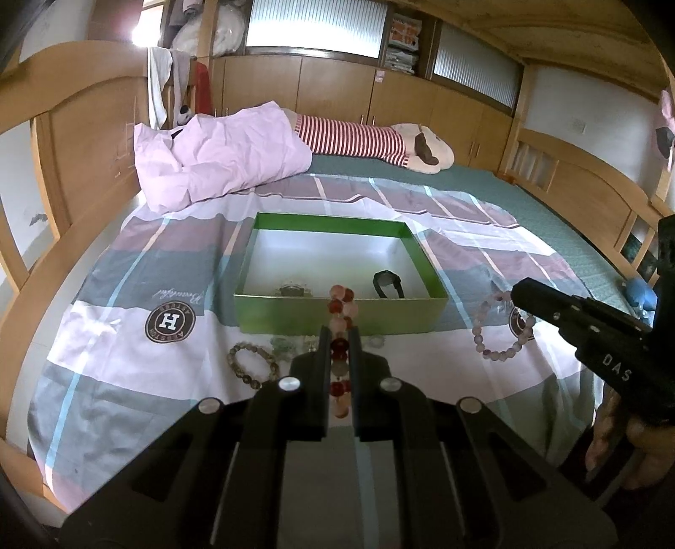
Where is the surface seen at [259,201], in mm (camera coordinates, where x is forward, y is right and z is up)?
(622, -197, 168)

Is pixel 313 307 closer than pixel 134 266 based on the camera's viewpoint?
Yes

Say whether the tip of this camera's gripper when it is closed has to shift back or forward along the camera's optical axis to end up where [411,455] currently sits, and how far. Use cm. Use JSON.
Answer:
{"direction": "back", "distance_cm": 8.2}

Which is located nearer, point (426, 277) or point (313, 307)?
point (313, 307)

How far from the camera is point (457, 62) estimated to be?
1065 mm

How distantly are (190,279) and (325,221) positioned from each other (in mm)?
256

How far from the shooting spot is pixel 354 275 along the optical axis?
0.445 m

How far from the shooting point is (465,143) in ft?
4.520

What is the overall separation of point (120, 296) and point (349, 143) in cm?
104.0

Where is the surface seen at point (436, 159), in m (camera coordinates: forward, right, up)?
(1.070, 0.457, 0.503)

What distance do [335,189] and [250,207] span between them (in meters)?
0.276

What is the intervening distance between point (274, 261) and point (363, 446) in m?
0.324

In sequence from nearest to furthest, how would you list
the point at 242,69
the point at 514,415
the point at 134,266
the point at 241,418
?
1. the point at 241,418
2. the point at 514,415
3. the point at 134,266
4. the point at 242,69

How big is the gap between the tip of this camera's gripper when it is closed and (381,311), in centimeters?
19.7

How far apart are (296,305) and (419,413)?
0.242m

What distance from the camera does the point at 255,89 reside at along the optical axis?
39.93 inches

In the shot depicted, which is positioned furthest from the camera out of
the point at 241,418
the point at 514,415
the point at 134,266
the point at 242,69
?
the point at 242,69

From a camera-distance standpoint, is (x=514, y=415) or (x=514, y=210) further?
(x=514, y=210)

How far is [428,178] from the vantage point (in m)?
1.003

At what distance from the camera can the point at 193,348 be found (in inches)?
11.10

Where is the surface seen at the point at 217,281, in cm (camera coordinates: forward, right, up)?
(38.0, -19.0, -2.2)

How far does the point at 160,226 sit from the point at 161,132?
322 mm

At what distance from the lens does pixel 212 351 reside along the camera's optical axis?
0.281m

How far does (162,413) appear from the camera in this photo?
205 mm

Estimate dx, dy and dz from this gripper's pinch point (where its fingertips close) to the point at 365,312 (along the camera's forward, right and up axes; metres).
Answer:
(0.186, 0.035, -0.020)

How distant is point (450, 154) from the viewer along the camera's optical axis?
115.3cm

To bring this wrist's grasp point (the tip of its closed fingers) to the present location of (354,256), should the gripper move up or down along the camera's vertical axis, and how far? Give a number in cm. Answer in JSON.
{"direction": "up", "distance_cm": 5.6}
